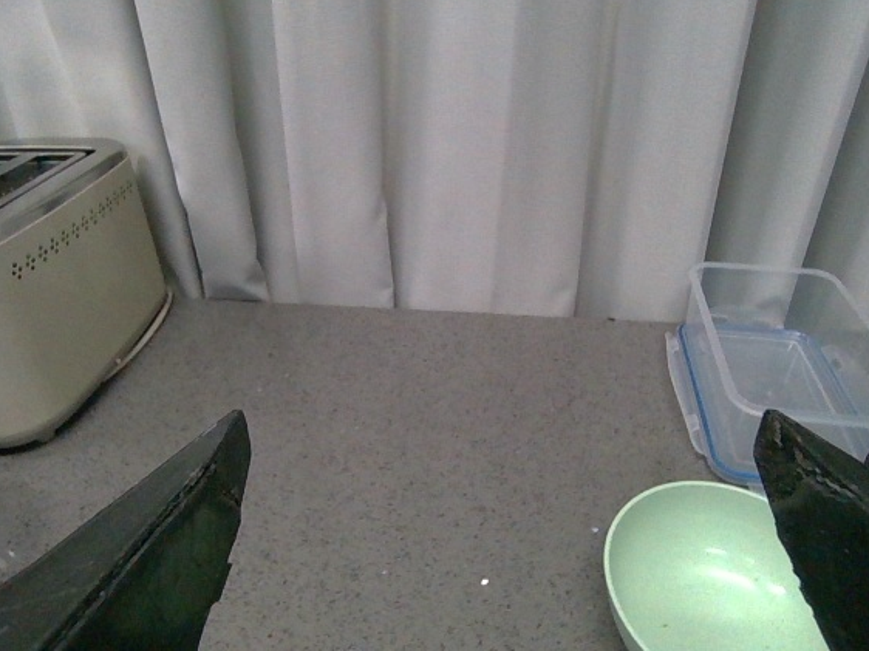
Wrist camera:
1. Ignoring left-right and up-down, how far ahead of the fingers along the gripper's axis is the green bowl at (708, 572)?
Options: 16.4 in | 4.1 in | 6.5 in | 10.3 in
6.5 in
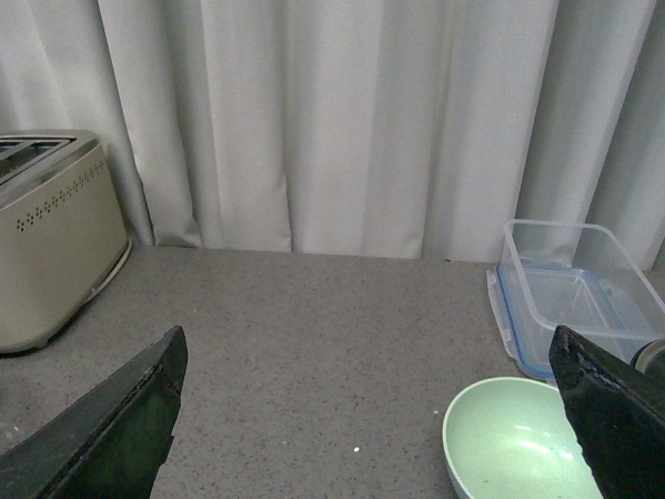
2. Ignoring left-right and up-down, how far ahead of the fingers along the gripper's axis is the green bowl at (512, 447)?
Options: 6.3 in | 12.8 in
6.3 in
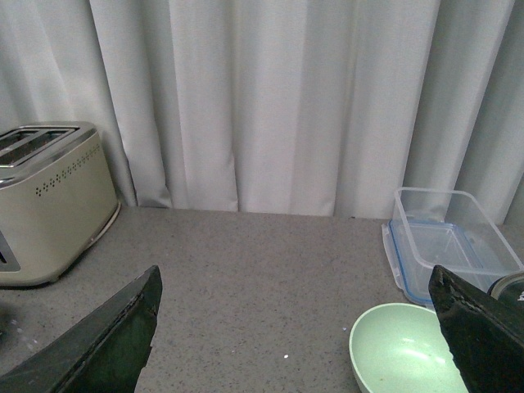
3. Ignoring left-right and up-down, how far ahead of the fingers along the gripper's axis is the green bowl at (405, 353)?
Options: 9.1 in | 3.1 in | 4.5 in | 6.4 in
6.4 in
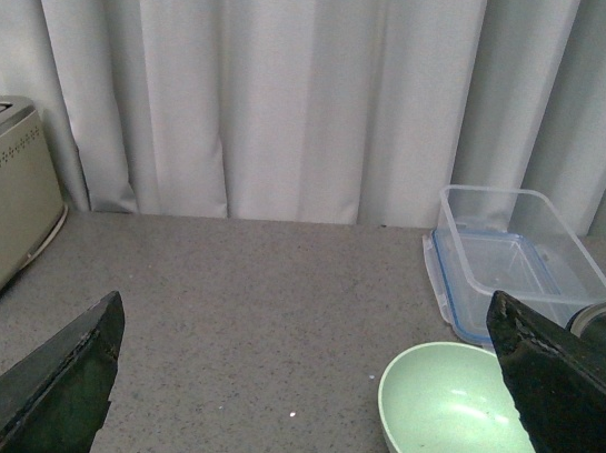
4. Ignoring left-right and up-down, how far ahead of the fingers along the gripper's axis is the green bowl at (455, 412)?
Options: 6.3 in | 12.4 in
6.3 in
